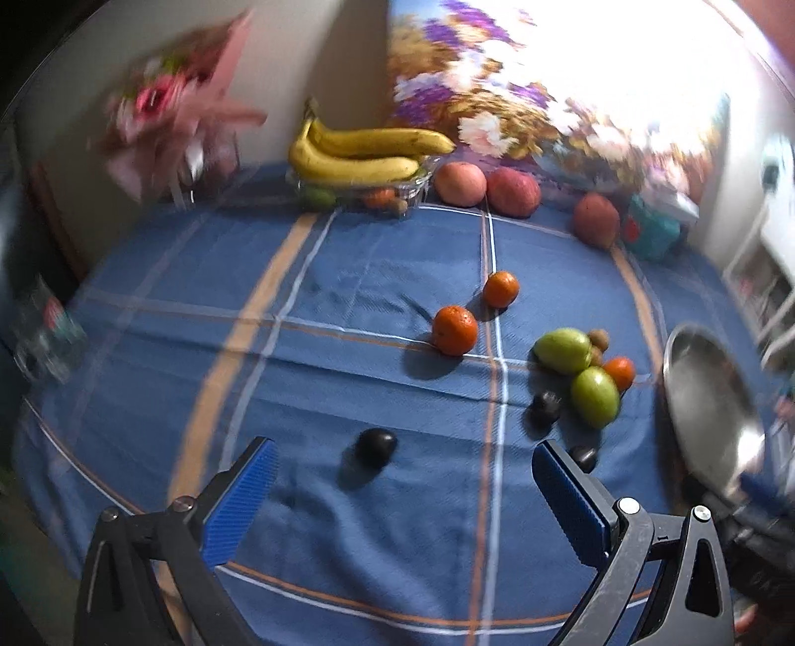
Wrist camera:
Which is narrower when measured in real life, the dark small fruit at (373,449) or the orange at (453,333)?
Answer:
The dark small fruit
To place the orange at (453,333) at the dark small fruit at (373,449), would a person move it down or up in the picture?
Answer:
Down
